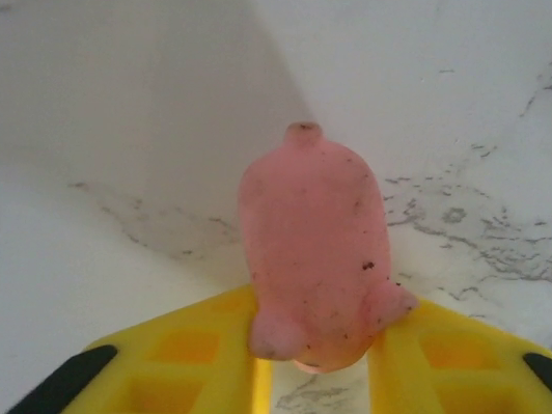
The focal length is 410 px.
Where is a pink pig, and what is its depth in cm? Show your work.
Position in the image: (310, 203)
Endpoints: (317, 125), (336, 369)
Span in pixels = sqrt((336 - 317)**2 + (369 - 125)**2) = 245 px
Actual span ~ 4.8 cm
Distance from the camera = focal length * actual span / span in pixels = 410 * 4.8 / 245 = 8.0 cm
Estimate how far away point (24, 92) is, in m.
0.084
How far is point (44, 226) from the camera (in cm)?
8.7
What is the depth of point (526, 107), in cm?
9.7
